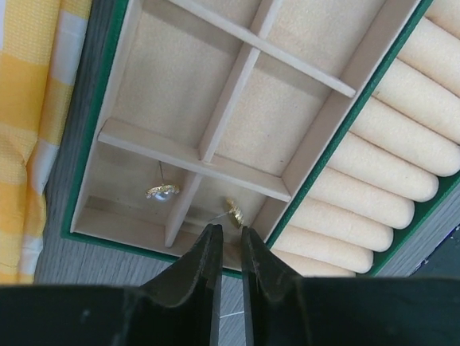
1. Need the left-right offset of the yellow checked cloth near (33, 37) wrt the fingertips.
Left by 6.0 cm.
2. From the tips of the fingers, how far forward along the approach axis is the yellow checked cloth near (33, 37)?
Roughly 1.7 cm.
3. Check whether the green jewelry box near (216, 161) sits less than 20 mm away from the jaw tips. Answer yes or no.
No.
